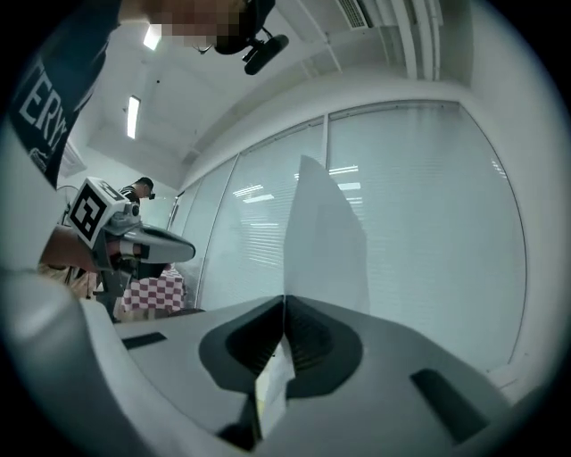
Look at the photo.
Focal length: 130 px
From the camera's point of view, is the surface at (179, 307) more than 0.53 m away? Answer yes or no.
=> Yes.
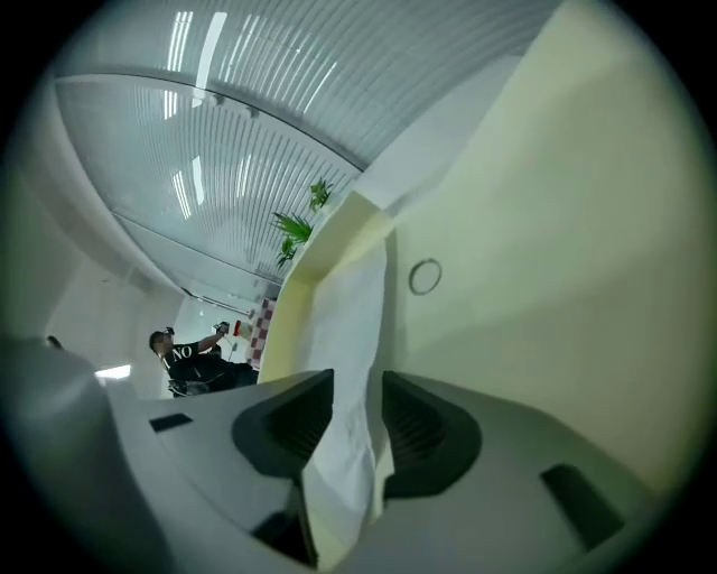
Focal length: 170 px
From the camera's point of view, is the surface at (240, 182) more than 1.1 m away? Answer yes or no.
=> No.
